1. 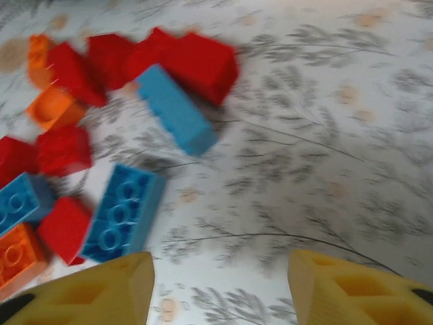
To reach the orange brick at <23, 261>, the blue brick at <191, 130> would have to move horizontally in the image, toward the left.
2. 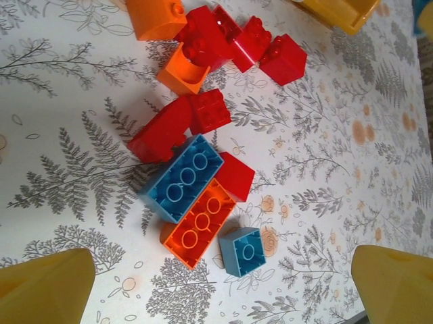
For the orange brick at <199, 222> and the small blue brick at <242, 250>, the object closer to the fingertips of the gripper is the orange brick.
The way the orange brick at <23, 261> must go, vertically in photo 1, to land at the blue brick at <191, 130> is up.
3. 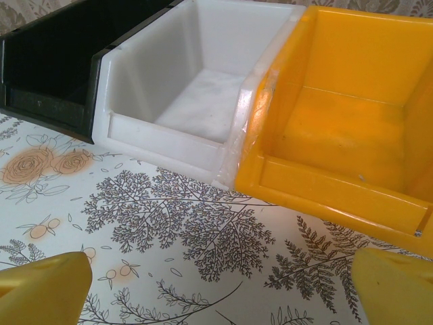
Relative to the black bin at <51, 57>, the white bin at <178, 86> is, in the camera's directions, 13cm to the right, 3cm down and 2cm forward.
